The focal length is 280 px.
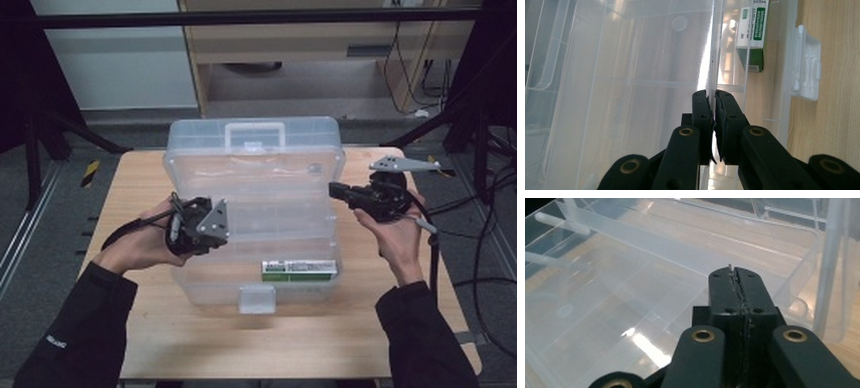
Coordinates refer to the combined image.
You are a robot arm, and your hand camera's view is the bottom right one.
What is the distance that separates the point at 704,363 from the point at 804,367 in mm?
23

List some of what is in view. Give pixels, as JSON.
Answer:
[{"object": "clear tray", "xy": [649, 267]}]

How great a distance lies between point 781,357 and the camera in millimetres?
69

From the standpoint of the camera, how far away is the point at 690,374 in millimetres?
61

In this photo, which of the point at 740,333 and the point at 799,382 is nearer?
the point at 799,382

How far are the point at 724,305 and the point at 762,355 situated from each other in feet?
0.06

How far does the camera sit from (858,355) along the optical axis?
29.3 centimetres

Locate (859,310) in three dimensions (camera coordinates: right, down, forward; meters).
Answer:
(0.205, 0.022, 0.329)

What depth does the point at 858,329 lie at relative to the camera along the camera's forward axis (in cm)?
31.3

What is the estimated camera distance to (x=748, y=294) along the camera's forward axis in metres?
0.09

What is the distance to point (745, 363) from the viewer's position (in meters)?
0.09

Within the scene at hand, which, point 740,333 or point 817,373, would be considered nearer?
point 817,373

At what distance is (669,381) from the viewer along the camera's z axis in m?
0.06

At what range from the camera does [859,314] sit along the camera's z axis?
0.33 meters

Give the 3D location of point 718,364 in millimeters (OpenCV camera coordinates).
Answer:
(6, 16, 65)

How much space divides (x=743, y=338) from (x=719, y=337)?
0.047 ft
